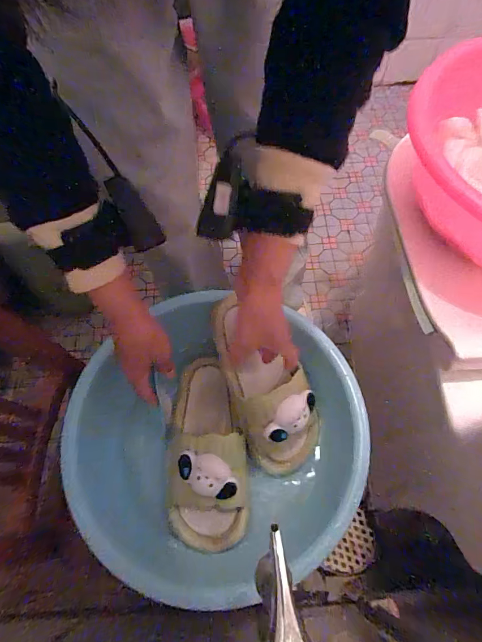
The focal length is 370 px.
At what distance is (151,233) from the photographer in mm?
355

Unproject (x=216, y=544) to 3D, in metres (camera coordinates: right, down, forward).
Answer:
(-0.029, 0.259, 0.425)

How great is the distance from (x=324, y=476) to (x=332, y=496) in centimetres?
3.1

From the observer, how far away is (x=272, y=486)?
0.483 meters

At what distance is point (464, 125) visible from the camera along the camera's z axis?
53.8 cm

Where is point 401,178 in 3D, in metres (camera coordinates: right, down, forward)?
(0.256, -0.228, 0.585)

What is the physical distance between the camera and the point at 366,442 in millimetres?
410

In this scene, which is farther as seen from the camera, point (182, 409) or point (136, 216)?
point (182, 409)

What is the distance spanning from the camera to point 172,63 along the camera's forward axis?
41.3cm

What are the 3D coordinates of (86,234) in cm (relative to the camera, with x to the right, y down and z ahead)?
(-13.4, -7.5, 31.8)

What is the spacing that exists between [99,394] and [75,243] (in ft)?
0.686

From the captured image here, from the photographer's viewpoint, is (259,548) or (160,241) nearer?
(160,241)

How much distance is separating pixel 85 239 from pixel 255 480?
1.169 feet

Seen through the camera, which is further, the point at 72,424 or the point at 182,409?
the point at 182,409

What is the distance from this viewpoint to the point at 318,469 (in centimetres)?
45.0

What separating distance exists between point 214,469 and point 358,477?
161mm

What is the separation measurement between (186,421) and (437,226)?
439 mm

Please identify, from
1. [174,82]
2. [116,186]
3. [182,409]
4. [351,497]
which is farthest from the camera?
[182,409]

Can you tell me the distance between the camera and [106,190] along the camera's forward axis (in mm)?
330

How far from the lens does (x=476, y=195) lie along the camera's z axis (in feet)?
1.332

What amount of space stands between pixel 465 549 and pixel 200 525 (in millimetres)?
323

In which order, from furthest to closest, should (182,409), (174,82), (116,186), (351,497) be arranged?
(182,409) → (174,82) → (351,497) → (116,186)

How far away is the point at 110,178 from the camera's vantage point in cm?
33.6
